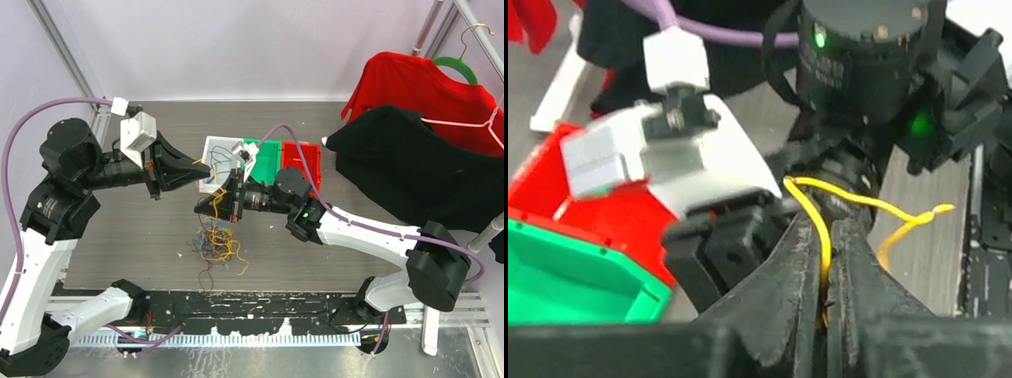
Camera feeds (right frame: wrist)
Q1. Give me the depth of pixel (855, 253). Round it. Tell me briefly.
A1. Around 0.11 m.

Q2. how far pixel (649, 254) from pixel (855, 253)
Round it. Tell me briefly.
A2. Approximately 0.56 m.

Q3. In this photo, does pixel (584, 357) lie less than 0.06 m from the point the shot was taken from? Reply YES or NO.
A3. YES

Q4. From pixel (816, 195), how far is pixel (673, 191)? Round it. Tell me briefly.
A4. Straight line: 0.06 m.

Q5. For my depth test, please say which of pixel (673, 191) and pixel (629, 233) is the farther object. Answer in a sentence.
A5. It would be pixel (629, 233).

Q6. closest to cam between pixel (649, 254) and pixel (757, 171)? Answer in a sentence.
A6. It looks like pixel (757, 171) is nearer.

